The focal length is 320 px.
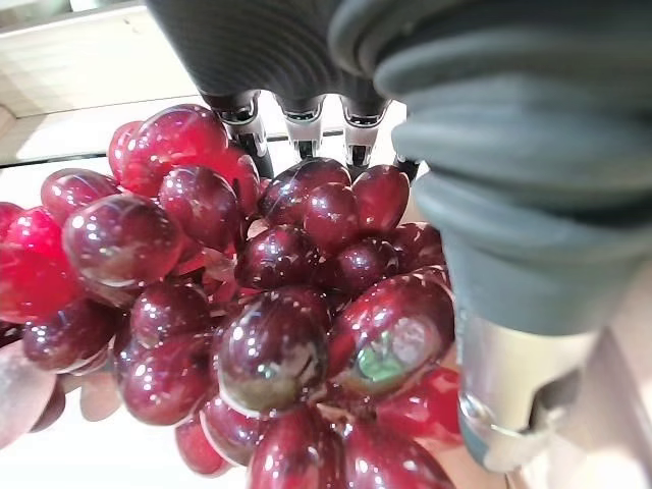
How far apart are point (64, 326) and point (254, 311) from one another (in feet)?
0.219

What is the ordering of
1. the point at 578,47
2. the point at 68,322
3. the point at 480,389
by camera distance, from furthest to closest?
the point at 68,322
the point at 480,389
the point at 578,47

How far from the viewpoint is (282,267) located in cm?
9.7

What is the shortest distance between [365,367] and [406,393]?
1.8 centimetres

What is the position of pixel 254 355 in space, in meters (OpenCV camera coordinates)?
(-0.019, 0.021, 0.076)

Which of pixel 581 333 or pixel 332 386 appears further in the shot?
pixel 332 386

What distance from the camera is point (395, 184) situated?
0.365 feet

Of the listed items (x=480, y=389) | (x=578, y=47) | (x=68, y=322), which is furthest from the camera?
(x=68, y=322)

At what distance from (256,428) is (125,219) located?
6.6 centimetres

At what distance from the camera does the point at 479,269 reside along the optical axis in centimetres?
6.3

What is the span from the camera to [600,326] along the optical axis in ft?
0.202

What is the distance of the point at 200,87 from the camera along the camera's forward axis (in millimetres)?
90

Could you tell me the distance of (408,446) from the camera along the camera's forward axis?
0.273ft

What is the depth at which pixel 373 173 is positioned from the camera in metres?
0.112

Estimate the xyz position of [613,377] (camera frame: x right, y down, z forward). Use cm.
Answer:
(8.9, 3.6, 10.2)

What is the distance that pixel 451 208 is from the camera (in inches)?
2.47

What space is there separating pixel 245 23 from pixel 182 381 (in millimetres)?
92

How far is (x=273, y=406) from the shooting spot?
7.9 cm

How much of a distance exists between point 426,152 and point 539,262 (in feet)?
0.092

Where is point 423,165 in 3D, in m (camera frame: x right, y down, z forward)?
(0.037, -0.040, 0.129)

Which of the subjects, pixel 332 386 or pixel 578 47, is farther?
pixel 332 386

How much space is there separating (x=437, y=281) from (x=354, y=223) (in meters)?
0.032
